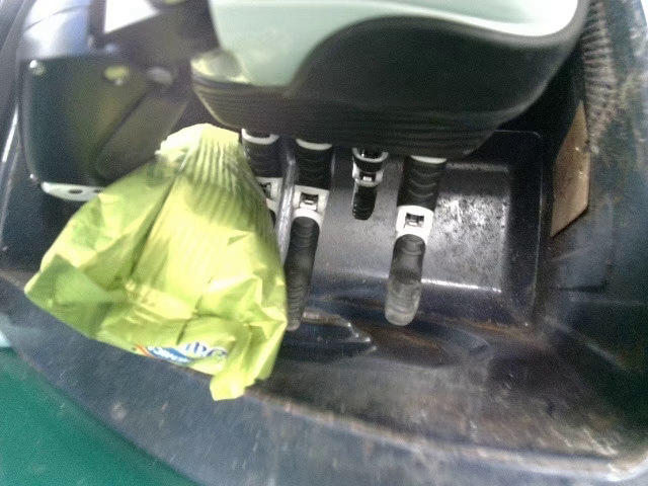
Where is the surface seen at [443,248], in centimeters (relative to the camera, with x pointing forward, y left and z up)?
(36.7, -9.0, -1.1)

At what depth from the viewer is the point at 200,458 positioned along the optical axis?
0.095 meters

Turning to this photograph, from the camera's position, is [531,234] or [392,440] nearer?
[392,440]

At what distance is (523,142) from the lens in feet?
1.088

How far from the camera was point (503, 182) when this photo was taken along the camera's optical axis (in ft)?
1.152

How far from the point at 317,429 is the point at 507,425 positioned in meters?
0.047

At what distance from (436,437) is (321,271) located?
336 millimetres

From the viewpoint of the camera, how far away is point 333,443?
0.268 feet

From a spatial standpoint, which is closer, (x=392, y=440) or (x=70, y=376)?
(x=392, y=440)

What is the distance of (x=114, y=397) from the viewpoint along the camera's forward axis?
112 millimetres

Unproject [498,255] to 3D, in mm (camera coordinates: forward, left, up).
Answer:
(346, -140, -17)

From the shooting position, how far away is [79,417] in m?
0.120

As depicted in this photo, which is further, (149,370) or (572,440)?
(149,370)

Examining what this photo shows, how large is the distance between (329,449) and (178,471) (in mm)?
57

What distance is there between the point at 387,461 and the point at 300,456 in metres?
0.023

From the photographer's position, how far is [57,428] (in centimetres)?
10.9

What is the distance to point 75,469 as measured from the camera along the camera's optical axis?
0.091 m

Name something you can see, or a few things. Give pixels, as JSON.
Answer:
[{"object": "packet", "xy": [193, 274]}]
